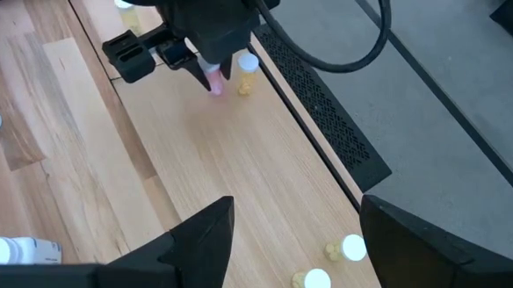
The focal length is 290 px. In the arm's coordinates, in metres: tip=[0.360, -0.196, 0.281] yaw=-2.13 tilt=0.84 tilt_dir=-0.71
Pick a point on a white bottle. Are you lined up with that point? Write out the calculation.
White bottle: pixel (21, 250)
Where the gripper would land if it went straight down: (246, 270)
Error right in the image ≈ -0.220 m
Error up in the image ≈ 0.010 m
Image right, in the arm's axes = (cos(yaw), sin(yaw)) = (cos(-2.13), sin(-2.13)) = (-0.531, -0.848)
Image up, in the arm's axes = (-sin(yaw), cos(yaw)) = (0.848, -0.531)
Move = error right × image right + error up × image up = -0.220 × (-0.531, -0.848) + 0.010 × (0.848, -0.531) = (0.125, 0.181) m
Target = tip + move = (0.360, -0.196) + (0.125, 0.181) = (0.485, -0.015) m
Length of the move = √(0.125² + 0.181²) = 0.220 m
Lined up (within 0.02 m)? 0.220 ≥ 0.02, so no
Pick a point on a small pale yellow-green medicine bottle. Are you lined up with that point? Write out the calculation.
Small pale yellow-green medicine bottle: pixel (248, 61)
Where the gripper would land if it went straight down: (246, 270)
Error right in the image ≈ -0.015 m
Error up in the image ≈ 0.239 m
Image right, in the arm's axes = (cos(yaw), sin(yaw)) = (cos(-2.13), sin(-2.13)) = (-0.531, -0.848)
Image up, in the arm's axes = (-sin(yaw), cos(yaw)) = (0.848, -0.531)
Move = error right × image right + error up × image up = -0.015 × (-0.531, -0.848) + 0.239 × (0.848, -0.531) = (0.211, -0.114) m
Target = tip + move = (0.360, -0.196) + (0.211, -0.114) = (0.571, -0.310) m
Length of the move = √(0.211² + (-0.114)²) = 0.240 m
Lined up (within 0.02 m)? 0.240 ≥ 0.02, so no
